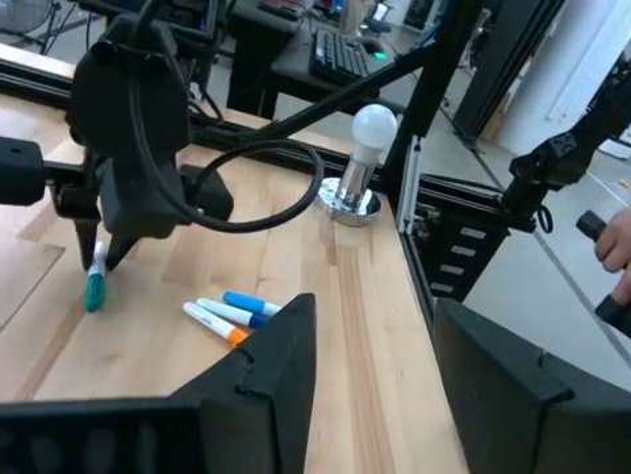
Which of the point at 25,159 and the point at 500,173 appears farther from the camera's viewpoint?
the point at 500,173

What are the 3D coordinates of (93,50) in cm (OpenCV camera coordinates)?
(-11.1, -9.4, 22.2)

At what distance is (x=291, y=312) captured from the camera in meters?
0.096

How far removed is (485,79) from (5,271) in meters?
3.870

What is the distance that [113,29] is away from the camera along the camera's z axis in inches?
8.98

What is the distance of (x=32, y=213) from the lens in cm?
42.6

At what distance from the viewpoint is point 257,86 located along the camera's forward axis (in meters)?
0.933

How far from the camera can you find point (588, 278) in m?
2.464

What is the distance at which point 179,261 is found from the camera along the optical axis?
429mm

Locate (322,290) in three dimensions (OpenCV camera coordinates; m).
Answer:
(0.008, 0.056, 0.452)

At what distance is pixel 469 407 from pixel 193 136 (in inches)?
24.25

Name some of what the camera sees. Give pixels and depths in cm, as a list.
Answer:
- green-capped marker [93, 289]: 35.2 cm

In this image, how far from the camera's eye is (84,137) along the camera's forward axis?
0.243 meters

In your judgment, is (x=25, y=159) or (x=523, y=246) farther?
(x=523, y=246)

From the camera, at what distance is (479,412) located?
0.257ft

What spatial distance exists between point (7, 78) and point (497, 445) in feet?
2.439

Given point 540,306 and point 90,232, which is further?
point 540,306

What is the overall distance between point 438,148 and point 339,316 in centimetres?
329.7
